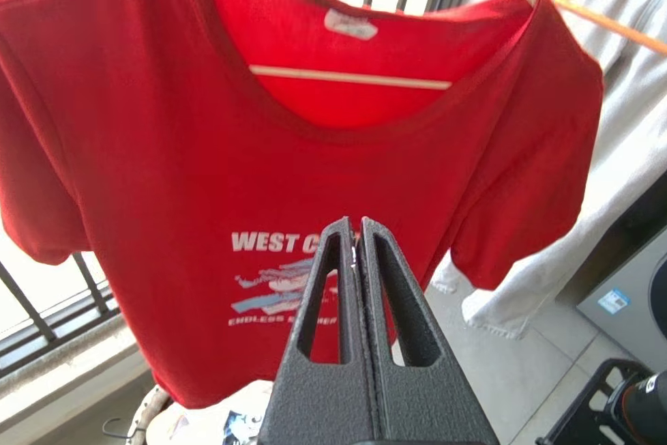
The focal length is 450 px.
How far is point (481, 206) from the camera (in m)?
0.41
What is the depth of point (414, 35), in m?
0.28
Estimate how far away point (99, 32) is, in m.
0.25
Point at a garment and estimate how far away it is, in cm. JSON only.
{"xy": [183, 164], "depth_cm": 31.6}
